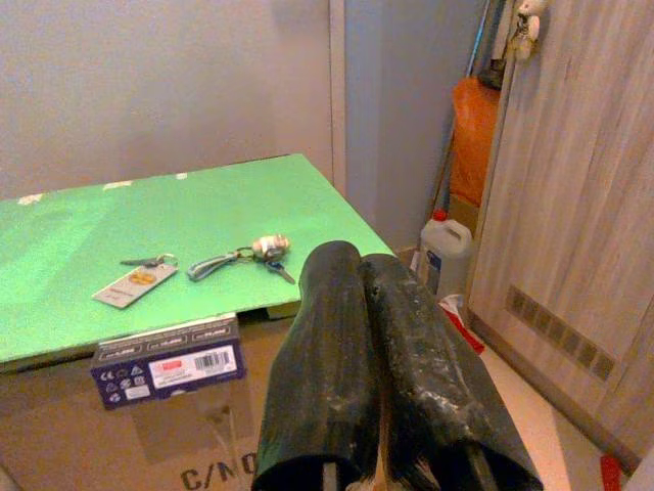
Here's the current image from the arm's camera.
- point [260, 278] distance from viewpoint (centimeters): 46.3
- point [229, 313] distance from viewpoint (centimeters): 41.5
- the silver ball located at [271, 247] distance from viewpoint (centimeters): 48.2
